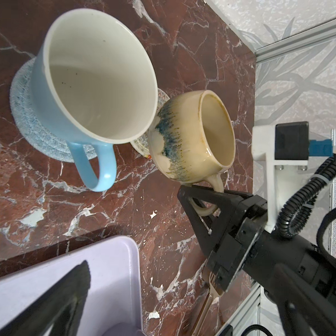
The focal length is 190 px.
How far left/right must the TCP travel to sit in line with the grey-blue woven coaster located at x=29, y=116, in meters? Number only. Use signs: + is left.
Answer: 0.144
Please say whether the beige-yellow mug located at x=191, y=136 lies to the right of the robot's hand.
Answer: yes
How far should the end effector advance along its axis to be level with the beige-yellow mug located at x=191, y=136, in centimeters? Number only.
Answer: 11.7
